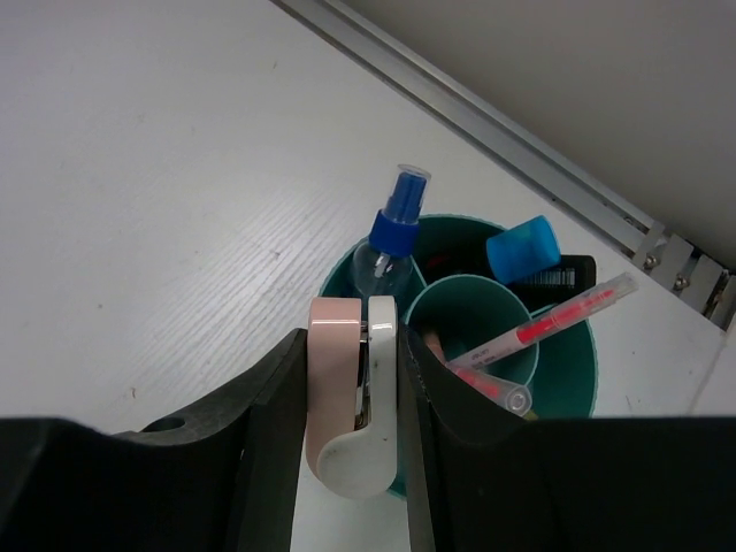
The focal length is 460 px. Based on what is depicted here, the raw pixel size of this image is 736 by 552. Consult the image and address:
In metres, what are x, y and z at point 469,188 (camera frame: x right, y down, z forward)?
(0.080, -0.074, 0.367)

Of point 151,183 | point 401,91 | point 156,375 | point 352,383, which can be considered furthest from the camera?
point 401,91

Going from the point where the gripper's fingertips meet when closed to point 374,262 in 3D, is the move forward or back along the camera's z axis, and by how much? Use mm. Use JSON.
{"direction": "forward", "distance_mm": 75}

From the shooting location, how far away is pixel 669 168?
364mm

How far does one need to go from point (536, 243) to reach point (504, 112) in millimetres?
244

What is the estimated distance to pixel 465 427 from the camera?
71mm

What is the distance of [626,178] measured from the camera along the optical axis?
39.5cm

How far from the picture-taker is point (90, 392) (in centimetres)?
28.7

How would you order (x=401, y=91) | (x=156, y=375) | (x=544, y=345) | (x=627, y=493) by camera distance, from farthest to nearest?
1. (x=401, y=91)
2. (x=156, y=375)
3. (x=544, y=345)
4. (x=627, y=493)

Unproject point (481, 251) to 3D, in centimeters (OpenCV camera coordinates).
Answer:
(6.2, -1.6, 25.2)

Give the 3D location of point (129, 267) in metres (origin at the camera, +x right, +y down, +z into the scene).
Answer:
(-0.168, -0.008, 0.316)

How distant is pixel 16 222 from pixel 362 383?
313 millimetres

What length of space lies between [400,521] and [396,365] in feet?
0.635

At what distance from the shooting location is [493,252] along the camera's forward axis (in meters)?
0.239

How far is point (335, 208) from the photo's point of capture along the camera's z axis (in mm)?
347

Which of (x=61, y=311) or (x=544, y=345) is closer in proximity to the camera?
(x=544, y=345)

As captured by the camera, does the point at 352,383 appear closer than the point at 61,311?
Yes

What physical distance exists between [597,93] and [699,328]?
0.657ft

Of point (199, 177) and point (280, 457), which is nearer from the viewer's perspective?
point (280, 457)

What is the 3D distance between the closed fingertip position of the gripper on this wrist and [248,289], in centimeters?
18.9

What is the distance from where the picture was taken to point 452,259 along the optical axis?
0.261 meters

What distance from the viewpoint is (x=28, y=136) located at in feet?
1.111

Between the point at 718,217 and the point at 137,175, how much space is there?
464 mm

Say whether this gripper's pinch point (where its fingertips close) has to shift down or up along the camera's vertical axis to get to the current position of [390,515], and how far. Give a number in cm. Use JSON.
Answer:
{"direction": "down", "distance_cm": 12.9}

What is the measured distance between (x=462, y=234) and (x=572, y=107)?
0.206 m

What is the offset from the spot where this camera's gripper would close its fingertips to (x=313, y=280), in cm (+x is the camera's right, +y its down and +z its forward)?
(-3.6, -1.9, 17.8)

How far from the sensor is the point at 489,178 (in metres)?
0.372
